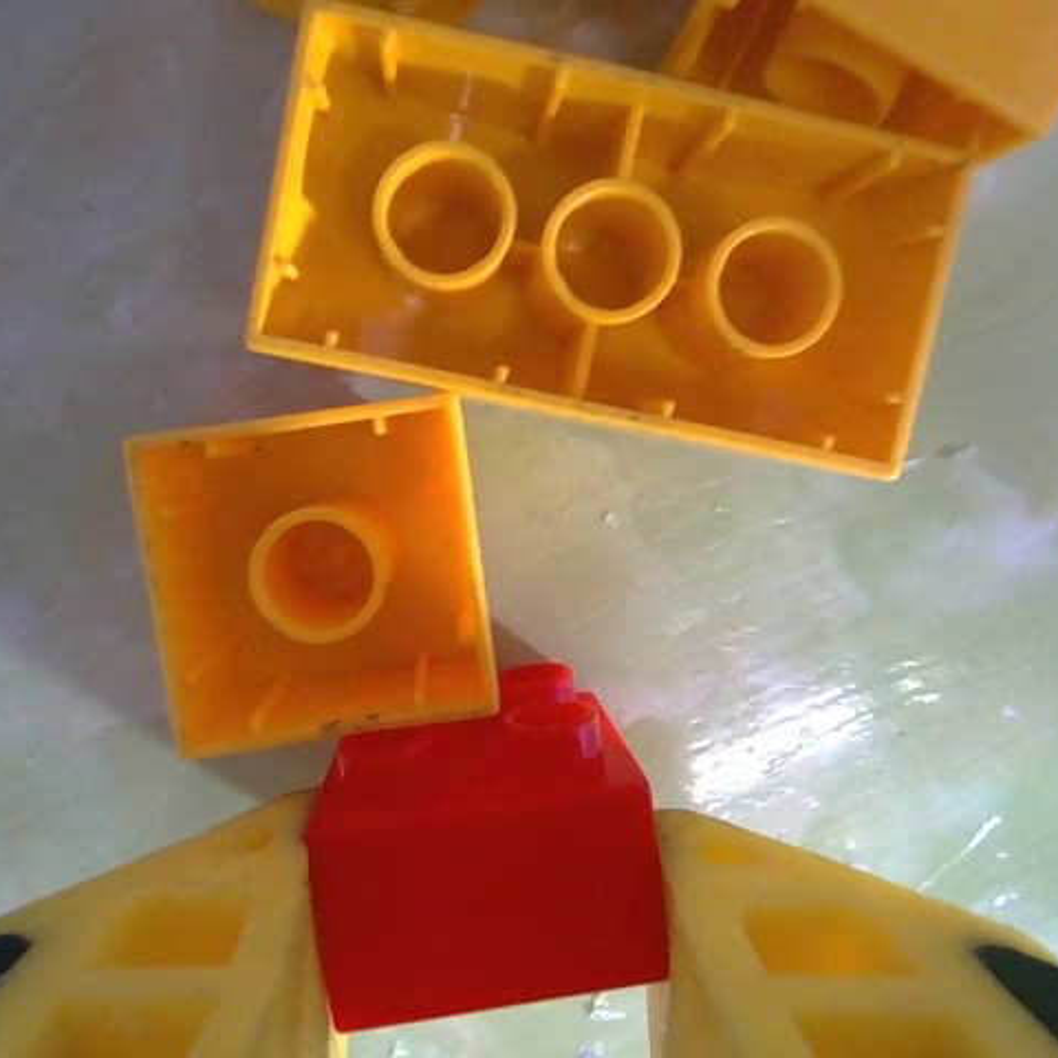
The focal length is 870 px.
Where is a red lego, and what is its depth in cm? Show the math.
Location: (488, 865)
Edge pixels: (310, 870), (651, 814)
Span in the image = √((651 - 310)² + (870 - 814)²) = 346 px
Real span ≈ 3.0 cm
Depth = focal length · real span / span in the image = 870 · 3.0 / 346 = 7.5 cm
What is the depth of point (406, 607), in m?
0.093
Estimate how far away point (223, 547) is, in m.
0.089
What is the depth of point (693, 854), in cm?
7.8
